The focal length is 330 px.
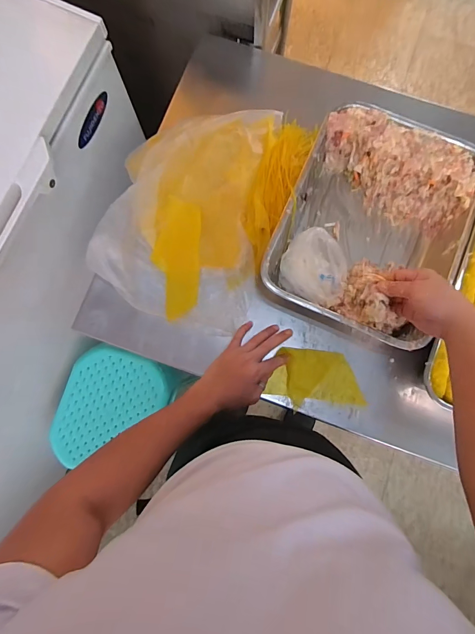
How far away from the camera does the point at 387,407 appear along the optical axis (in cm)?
61.2

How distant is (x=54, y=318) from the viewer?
0.803 metres

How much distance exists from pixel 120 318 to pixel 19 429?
17.37 inches

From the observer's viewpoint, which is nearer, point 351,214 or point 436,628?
point 436,628

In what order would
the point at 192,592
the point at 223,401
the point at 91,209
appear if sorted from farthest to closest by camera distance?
the point at 91,209 > the point at 223,401 > the point at 192,592

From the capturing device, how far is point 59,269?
2.434 feet

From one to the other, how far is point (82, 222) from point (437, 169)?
0.746 meters

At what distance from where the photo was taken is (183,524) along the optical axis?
29.4 centimetres

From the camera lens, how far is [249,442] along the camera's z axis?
0.409 meters

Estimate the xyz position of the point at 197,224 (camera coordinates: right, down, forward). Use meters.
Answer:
(-0.078, -0.181, 0.640)

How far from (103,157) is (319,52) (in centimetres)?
175.5

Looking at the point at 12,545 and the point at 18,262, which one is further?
the point at 18,262

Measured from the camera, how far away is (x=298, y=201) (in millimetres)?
608

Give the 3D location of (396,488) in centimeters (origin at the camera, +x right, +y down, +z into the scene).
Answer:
(69.6, 75.2, 144.0)

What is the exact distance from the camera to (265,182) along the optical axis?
636 mm

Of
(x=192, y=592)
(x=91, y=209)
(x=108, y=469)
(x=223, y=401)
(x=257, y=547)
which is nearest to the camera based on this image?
(x=192, y=592)

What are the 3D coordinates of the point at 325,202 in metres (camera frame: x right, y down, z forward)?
(0.181, -0.234, 0.671)

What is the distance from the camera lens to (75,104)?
620 mm

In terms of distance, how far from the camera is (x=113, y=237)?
0.596 m

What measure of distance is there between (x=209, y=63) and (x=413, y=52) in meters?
1.816

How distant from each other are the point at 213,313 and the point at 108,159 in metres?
0.463

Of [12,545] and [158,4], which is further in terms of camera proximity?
[158,4]

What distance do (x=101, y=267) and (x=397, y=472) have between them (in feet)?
4.882
